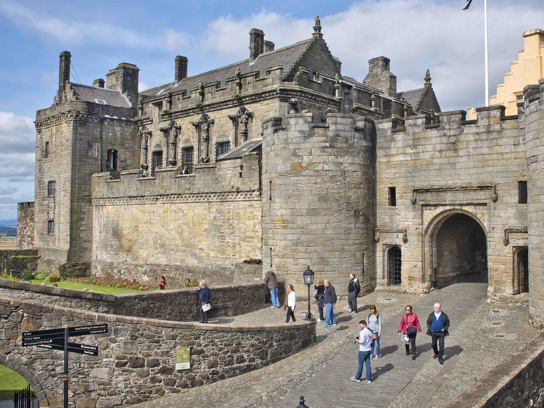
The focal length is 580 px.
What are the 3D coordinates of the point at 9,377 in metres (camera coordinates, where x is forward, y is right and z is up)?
(18.31, -8.06, -5.33)

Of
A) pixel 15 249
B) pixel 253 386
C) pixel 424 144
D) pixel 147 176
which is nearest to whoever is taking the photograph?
pixel 253 386

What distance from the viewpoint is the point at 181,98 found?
3363 centimetres

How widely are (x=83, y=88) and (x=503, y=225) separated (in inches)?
1099

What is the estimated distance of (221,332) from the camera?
13689 mm

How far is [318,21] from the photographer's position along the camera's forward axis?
30.1 meters

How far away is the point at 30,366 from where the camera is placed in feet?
41.9

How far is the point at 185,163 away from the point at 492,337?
22504mm

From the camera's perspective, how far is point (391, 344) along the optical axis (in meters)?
14.2

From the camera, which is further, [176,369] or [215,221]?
[215,221]

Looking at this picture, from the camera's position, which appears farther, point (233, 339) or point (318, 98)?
point (318, 98)

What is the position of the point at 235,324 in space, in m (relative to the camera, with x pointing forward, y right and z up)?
(14.80, -0.92, -3.07)

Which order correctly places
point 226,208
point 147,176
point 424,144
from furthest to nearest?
point 147,176, point 226,208, point 424,144

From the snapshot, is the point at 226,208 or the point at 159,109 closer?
the point at 226,208

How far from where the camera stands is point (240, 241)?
24.5 metres

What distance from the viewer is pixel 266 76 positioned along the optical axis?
2845cm

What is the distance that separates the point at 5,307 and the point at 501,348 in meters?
11.1

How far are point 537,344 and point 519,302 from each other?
239 inches

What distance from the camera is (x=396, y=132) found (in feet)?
66.5

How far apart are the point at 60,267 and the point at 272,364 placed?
2276 cm

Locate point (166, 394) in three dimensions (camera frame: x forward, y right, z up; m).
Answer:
(13.17, -2.35, -4.27)

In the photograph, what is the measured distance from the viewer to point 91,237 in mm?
34412

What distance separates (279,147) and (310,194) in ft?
6.82
